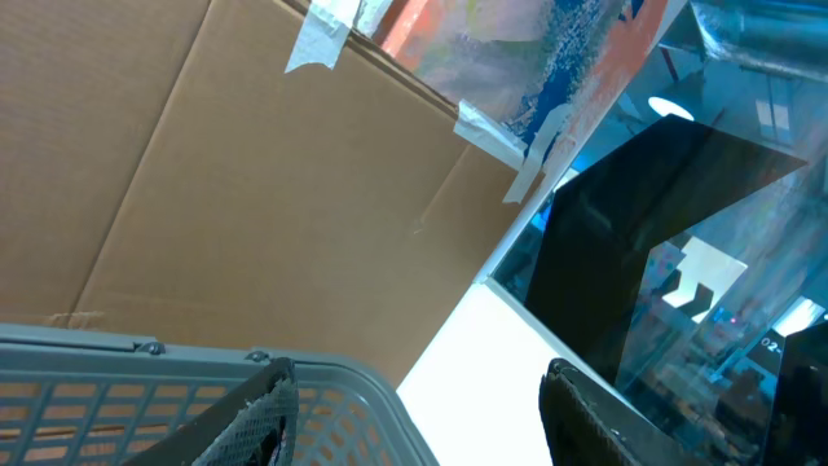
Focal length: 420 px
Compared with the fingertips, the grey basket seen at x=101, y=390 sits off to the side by 267 mm to the left.
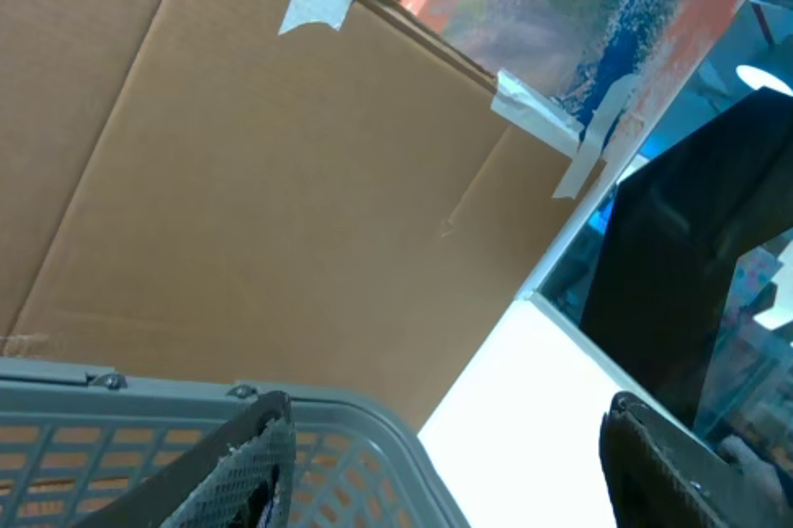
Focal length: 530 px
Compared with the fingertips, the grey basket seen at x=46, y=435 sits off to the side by 256 mm to the left.
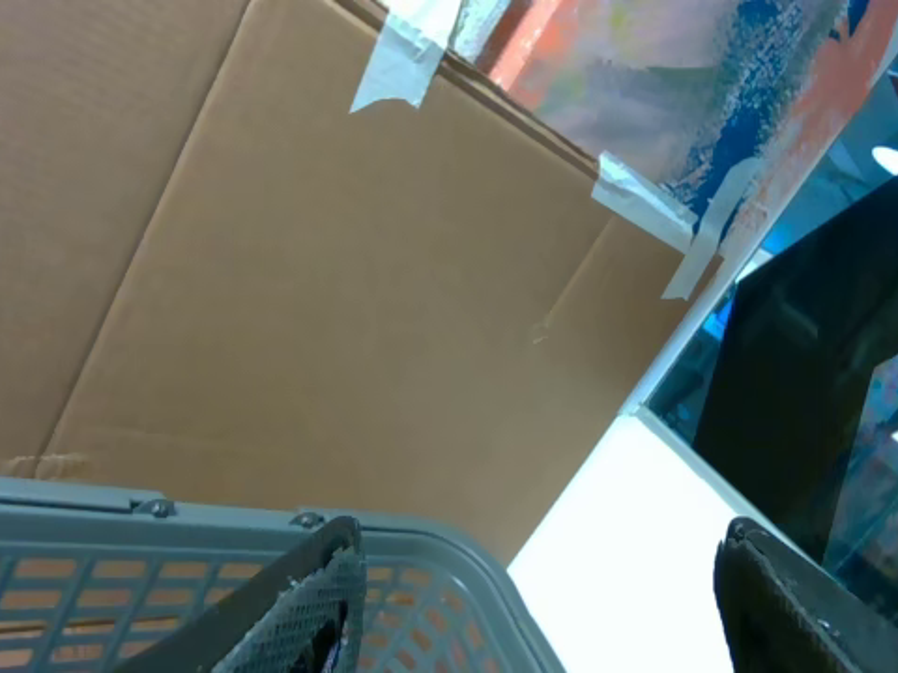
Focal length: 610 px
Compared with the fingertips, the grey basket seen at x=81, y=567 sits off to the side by 256 mm to the left.
